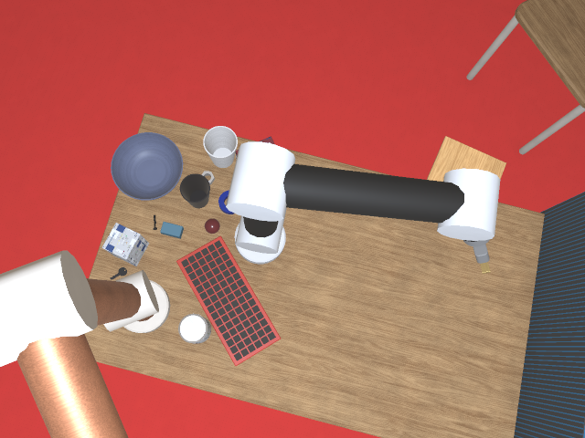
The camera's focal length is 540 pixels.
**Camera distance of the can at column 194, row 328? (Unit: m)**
1.21

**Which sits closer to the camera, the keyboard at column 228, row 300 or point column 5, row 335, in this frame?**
point column 5, row 335

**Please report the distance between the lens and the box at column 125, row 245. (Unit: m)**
1.25

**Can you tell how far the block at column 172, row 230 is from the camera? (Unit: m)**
1.35

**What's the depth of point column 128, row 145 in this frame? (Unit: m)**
1.38

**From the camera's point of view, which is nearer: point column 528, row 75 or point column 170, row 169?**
point column 170, row 169

